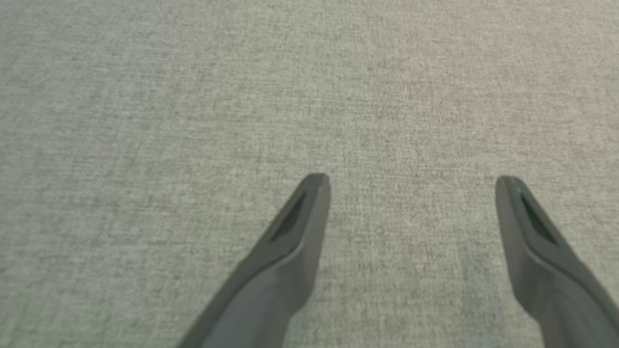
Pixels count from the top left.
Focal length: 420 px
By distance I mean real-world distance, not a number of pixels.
(1) Between point 581,79 and point 590,66, how far is it? Answer in a sentence.
Solution: The segment joining point 590,66 and point 581,79 has a length of 0.013 metres.
(2) What's the depth to point 590,66? Tell me briefly.
Solution: Looking through the camera, point 590,66 is about 0.162 metres away.
(3) Which of point 187,90 or point 327,288 is the shorter distance from the camera? Answer in a sentence.
Solution: In this photo, of point 187,90 and point 327,288, the one closer to the camera is point 327,288.
(4) What's the range from the camera to point 77,114? Answer in a sentence.
Solution: The estimated depth of point 77,114 from the camera is 0.145 metres.
(5) Tell me the distance from the viewpoint to point 475,115. Tell me briefly.
Solution: Point 475,115 lies at roughly 0.143 metres from the camera.
(6) Along the viewing direction, how far away is point 70,234? Answer in a sentence.
Solution: The estimated depth of point 70,234 from the camera is 0.119 metres.
(7) From the camera, how far is point 581,79? Tell me briefly.
Solution: The distance from the camera to point 581,79 is 0.156 metres.
(8) Taking depth into account, what's the distance between point 70,234 and point 475,115? Tell me briefly.
Solution: The 3D distance between point 70,234 and point 475,115 comes to 0.129 metres.
